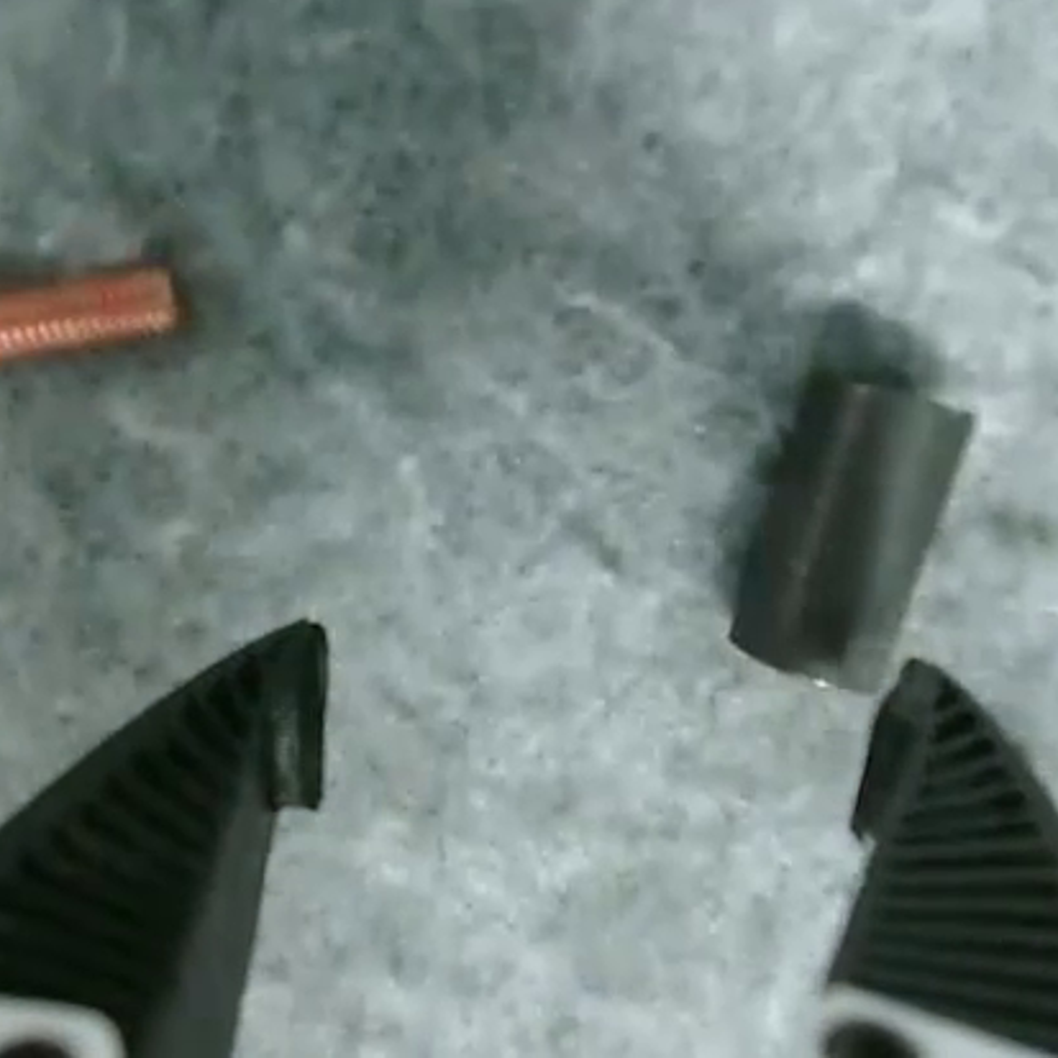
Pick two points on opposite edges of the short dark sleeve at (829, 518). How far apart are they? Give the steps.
Actual size ≈ 1.9 cm
Edges: (764, 496), (926, 553)
Size in the image = √((926 - 764)² + (553 - 496)²) = 172 px
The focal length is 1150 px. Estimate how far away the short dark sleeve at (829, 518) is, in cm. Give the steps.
Distance from the camera = focal length × actual size / size in the image = 1150 × 1.9 / 172 = 12.7 cm
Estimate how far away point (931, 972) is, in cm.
8.2
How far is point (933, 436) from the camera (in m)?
0.130
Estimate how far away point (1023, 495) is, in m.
0.141
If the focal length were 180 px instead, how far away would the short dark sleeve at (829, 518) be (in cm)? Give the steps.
Distance from the camera = focal length × actual size / size in the image = 180 × 1.9 / 172 = 2.0 cm
